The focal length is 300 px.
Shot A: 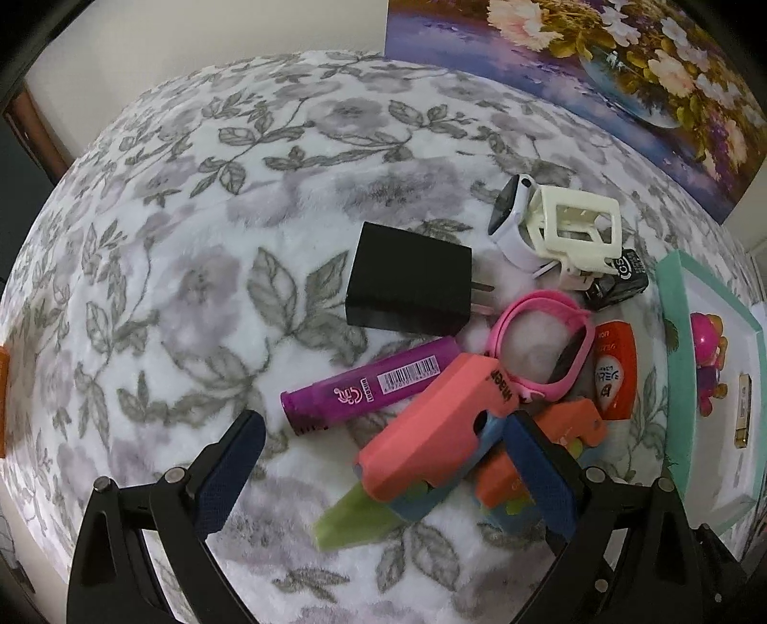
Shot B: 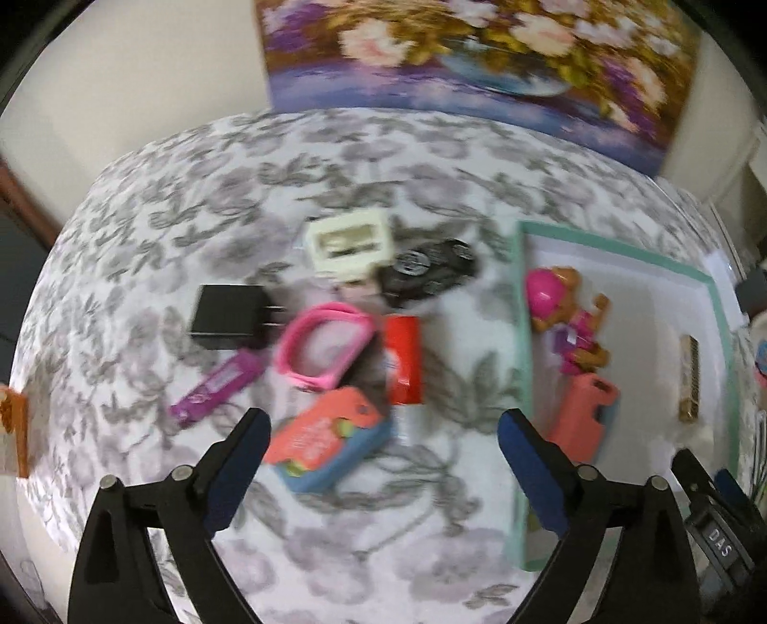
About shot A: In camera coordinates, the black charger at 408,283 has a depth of 117 millimetres.
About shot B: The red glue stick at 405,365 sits 163 millimetres from the camera.
